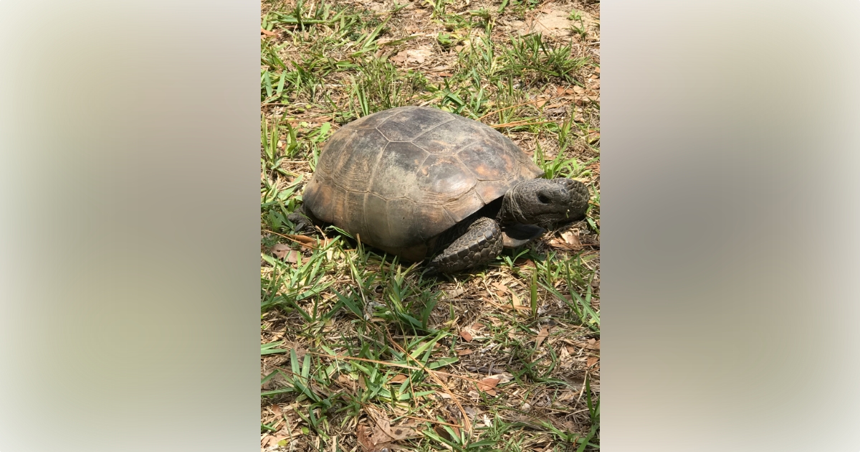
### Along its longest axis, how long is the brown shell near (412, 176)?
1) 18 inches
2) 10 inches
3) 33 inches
2

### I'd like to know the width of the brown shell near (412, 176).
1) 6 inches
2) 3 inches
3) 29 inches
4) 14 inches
1

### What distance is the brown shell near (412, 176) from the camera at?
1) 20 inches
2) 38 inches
2

